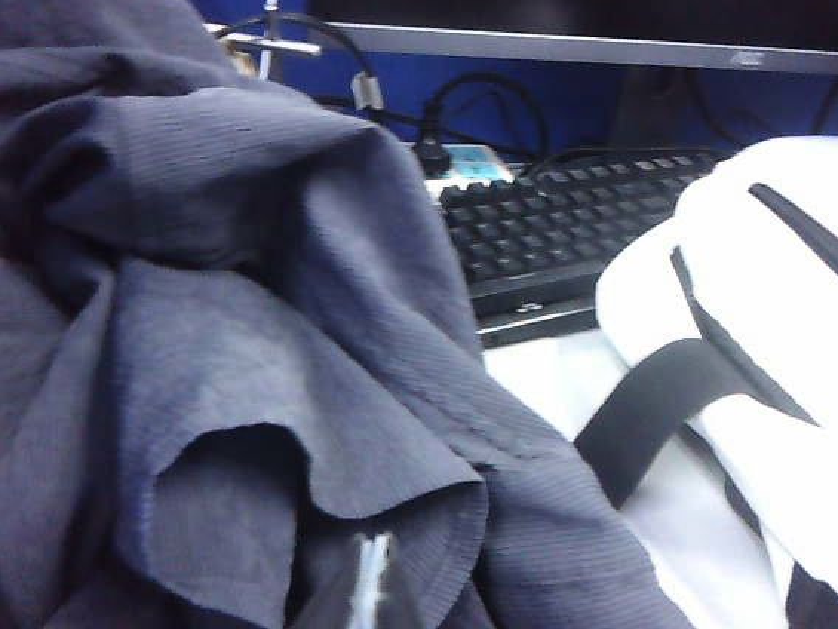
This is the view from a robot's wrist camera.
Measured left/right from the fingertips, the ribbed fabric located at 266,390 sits 3.5 cm left.
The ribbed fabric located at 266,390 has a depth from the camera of 17.2 cm.
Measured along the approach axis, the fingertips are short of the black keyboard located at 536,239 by 31.1 cm.
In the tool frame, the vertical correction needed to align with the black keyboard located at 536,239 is 10.3 cm down.
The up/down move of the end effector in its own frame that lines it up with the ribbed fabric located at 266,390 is 3.0 cm down.
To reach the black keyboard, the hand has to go right.
